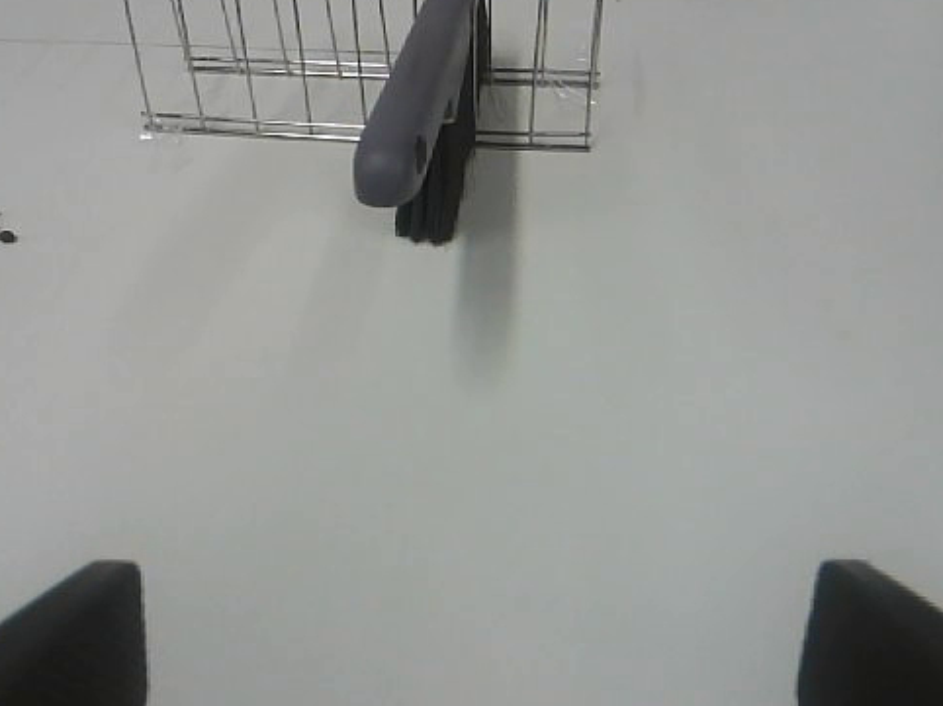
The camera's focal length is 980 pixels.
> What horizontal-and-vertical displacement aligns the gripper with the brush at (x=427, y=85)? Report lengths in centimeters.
Left 1 cm, up 3 cm
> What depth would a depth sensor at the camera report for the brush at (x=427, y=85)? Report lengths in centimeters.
46 cm
